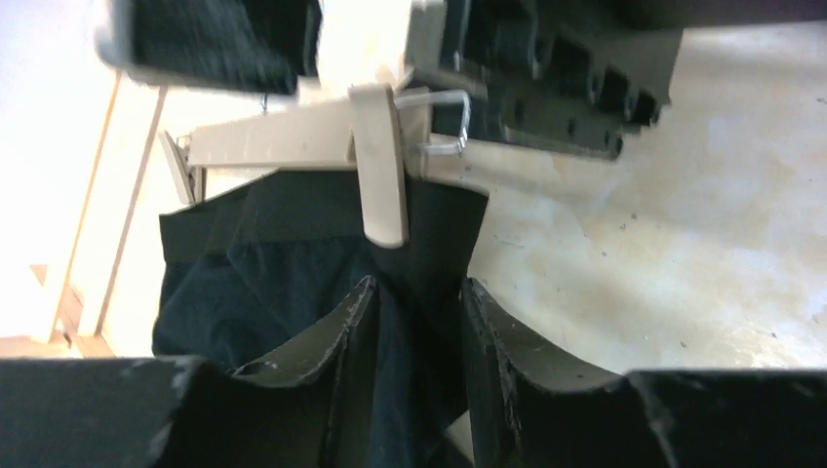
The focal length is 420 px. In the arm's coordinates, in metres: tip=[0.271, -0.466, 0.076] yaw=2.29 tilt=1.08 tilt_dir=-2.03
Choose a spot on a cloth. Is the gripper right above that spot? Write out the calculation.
Cloth: at (268, 249)
Going straight down, the gripper lands at: (442, 287)
Offset right in the image ≈ -0.112 m
Offset up in the image ≈ 0.017 m
Image right, in the arm's axes = (cos(yaw), sin(yaw)) = (cos(2.29), sin(2.29)) = (-0.659, 0.752)
Image up, in the arm's axes = (-sin(yaw), cos(yaw)) = (-0.752, -0.659)
Move = offset right × image right + offset up × image up = -0.112 × (-0.659, 0.752) + 0.017 × (-0.752, -0.659) = (0.061, -0.095) m
New position = tip + move = (0.271, -0.466) + (0.061, -0.095) = (0.332, -0.561) m
Distance to move = √(0.061² + (-0.095)²) = 0.113 m
Lined up (within 0.02 m)? 0.113 ≥ 0.02, so no
